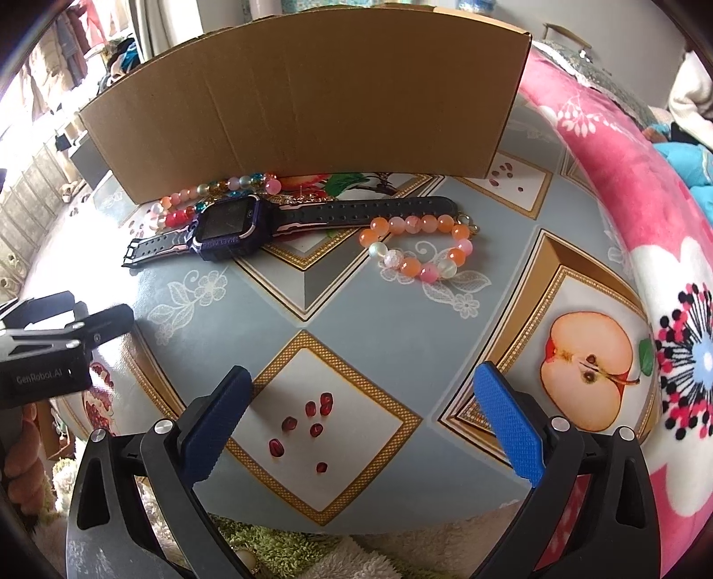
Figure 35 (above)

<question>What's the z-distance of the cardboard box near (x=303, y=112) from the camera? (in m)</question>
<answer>0.125 metres</answer>
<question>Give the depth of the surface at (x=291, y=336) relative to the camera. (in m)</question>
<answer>0.119 metres</answer>
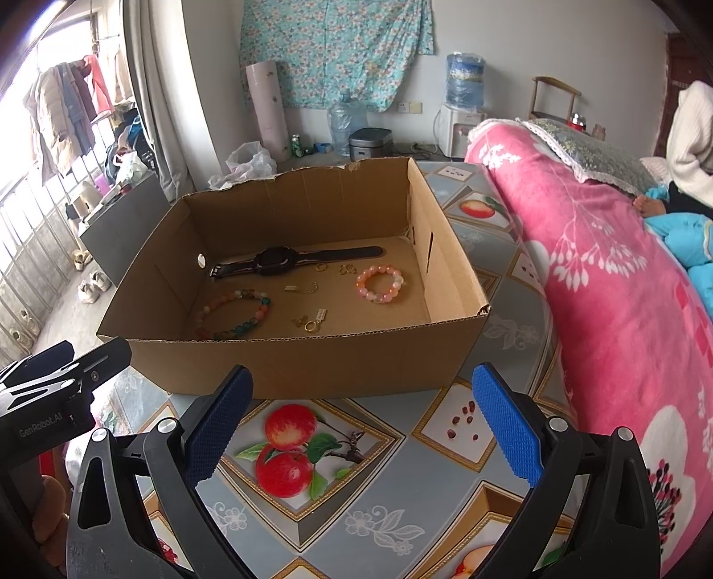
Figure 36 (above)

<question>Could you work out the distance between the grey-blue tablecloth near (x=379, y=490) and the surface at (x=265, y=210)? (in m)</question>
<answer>0.315 metres</answer>
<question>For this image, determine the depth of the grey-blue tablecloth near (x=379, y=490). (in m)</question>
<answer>0.168 metres</answer>
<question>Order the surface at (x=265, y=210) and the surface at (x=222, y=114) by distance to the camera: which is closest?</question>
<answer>The surface at (x=265, y=210)</answer>
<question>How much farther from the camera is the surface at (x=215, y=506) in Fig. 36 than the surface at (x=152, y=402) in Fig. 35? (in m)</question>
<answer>0.052 metres</answer>
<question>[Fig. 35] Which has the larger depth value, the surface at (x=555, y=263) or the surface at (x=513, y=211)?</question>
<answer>The surface at (x=513, y=211)</answer>
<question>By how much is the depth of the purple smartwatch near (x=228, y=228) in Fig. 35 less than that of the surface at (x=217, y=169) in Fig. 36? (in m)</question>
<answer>1.299 metres</answer>
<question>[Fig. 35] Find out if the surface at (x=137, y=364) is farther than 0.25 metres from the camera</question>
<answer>No</answer>
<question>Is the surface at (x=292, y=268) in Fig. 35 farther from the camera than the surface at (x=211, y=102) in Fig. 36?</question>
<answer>No</answer>
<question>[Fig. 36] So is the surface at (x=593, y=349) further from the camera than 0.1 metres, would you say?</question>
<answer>Yes</answer>
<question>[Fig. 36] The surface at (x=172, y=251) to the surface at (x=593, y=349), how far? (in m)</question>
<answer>0.486 metres</answer>
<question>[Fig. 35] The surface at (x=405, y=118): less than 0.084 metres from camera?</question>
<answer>No</answer>
